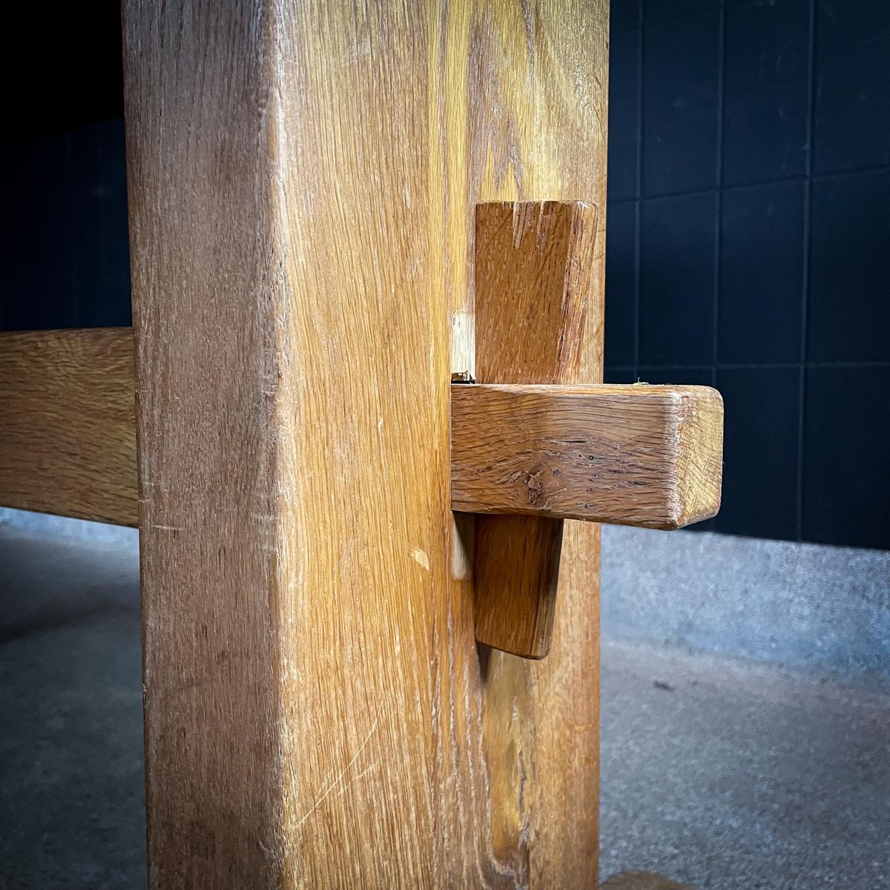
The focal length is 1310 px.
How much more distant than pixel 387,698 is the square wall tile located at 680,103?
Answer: around 81.0 centimetres
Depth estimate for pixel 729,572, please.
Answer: around 103.7 centimetres
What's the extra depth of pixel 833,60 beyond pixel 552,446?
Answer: around 70.1 centimetres
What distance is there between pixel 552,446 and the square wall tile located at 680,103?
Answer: around 87.6 centimetres
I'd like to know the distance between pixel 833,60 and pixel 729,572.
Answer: around 39.6 centimetres
